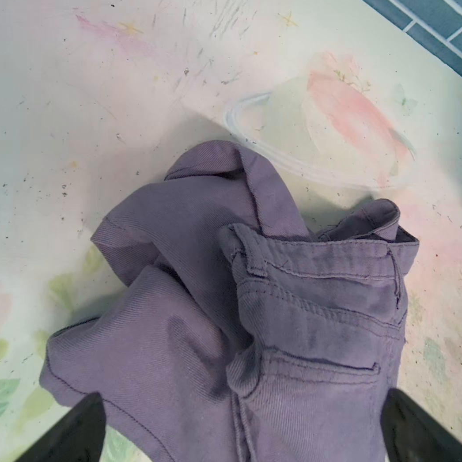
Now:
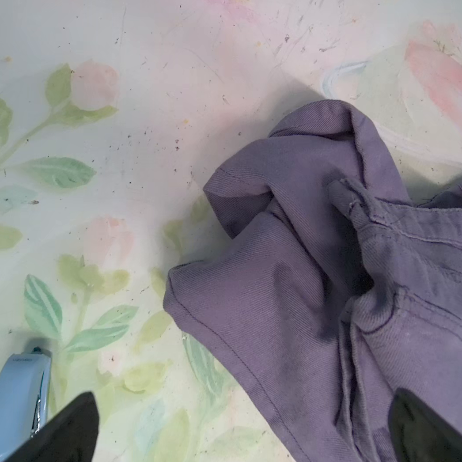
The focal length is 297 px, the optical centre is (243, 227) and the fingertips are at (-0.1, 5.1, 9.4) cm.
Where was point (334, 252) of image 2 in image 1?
[223, 303]
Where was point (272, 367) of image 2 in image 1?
[175, 426]
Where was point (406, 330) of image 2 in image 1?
[276, 393]
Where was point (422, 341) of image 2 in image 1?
[296, 400]
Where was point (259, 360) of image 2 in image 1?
[159, 421]
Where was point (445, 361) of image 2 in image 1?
[326, 411]
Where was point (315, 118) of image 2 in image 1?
[210, 157]
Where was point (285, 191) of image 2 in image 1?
[170, 242]
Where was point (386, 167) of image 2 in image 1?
[282, 203]
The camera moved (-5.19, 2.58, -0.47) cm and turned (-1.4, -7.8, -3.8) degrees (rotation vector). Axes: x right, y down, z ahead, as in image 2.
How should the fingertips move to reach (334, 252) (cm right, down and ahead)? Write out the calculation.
Match in image 1: (223, 303)
Lens distortion: small
With the camera's turn undone = (223, 303) rotated by (1.4, 7.8, 3.8) degrees = (259, 295)
Disparity in x = 259 - 334 = -75 px
Pixels from centre = 259 - 243 = 16 px
Depth = (focal length * move right - pixels from centre * move ahead) / disparity = (297 * (-5.19) - 16 * (-0.47)) / (-75) = (-1541.43 - (-7.52)) / (-75) = -1533.91 / (-75) = 20.5 cm
Right of the camera = (x - centre x) * depth / focal length = (334 - 243) * 20.5 / 297 = 6.3 cm
Down from the camera = (y - centre y) * depth / focal length = (252 - 227) * 20.5 / 297 = 1.7 cm
From the fingertips = (right, down, depth) - fingertips = (6.3, 1.7, 20.5) - (-0.1, 5.1, 9.4) = (6.4, -3.4, 11.1) cm
Between the fingers? no
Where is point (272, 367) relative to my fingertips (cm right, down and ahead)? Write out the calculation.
Match in image 1: (175, 426)
Lens distortion: small
With the camera's turn undone = (175, 426) rotated by (1.4, 7.8, 3.8) degrees = (205, 408)
Disparity in x = 205 - 272 = -67 px
Pixels from centre = 205 - 243 = -38 px
Depth = (focal length * move right - pixels from centre * move ahead) / disparity = (297 * (-5.19) - (-38) * (-0.47)) / (-67) = (-1541.43 - 17.86) / (-67) = -1559.29 / (-67) = 23.3 cm
Right of the camera ~ 2.3 cm
Down from the camera ~ 10.2 cm
From the fingertips = (right, down, depth) - fingertips = (2.3, 10.2, 23.3) - (-0.1, 5.1, 9.4) = (2.4, 5.1, 13.9) cm
Between the fingers? no
